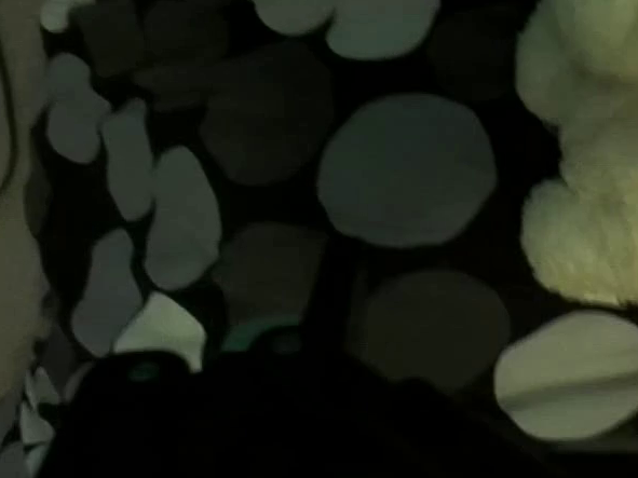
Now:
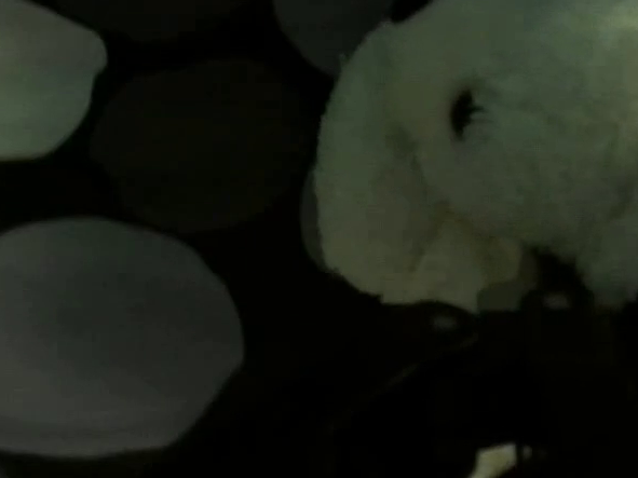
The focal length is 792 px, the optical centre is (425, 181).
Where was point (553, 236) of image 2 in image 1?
moved
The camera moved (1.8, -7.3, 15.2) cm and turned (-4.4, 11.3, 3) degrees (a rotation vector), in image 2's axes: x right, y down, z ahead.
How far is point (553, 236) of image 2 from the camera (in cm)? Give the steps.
Match in image 1: it moved, so can't triangulate
Depth ≈ 15.5 cm
